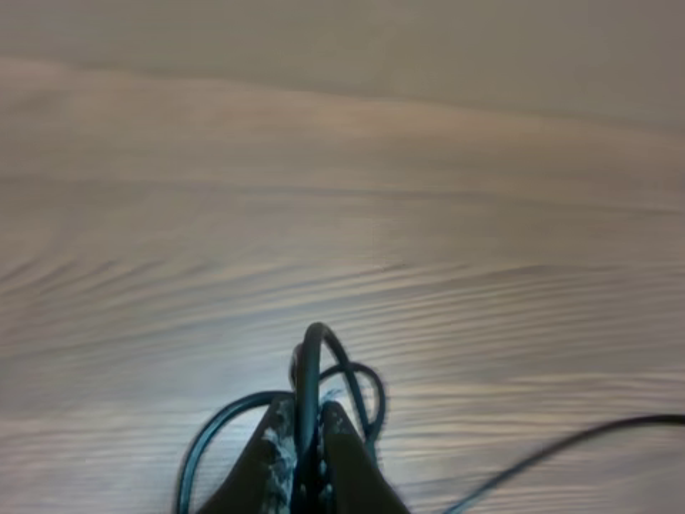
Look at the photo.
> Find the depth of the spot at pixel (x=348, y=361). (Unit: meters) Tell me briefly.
0.386 m, roughly.
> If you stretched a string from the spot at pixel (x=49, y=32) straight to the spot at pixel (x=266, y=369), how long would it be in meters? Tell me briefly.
Estimated: 0.409 m.
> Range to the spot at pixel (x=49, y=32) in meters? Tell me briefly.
Around 0.453 m.
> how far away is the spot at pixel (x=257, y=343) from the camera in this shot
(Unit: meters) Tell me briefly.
Looks like 0.373 m.
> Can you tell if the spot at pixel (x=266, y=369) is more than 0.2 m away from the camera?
Yes.
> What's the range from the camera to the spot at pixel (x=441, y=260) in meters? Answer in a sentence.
I'd estimate 0.475 m.
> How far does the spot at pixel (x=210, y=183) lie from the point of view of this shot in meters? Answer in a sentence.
The depth is 0.446 m.
